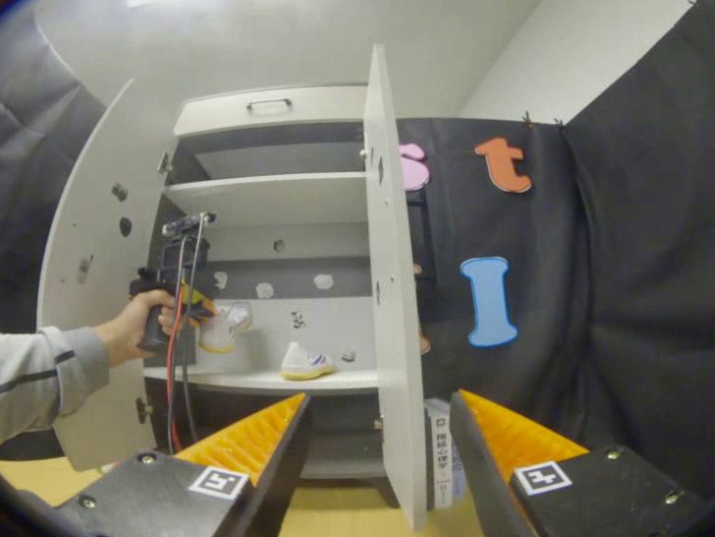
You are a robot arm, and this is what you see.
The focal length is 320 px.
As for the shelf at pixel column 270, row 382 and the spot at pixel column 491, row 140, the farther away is the spot at pixel column 491, row 140.
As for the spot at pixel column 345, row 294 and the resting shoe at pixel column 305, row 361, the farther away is the spot at pixel column 345, row 294.
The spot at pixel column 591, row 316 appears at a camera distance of 86 centimetres.
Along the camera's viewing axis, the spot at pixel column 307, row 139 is 72 centimetres out.
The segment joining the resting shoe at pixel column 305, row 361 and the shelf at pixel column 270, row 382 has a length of 8 centimetres.
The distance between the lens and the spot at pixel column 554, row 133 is 103 centimetres.
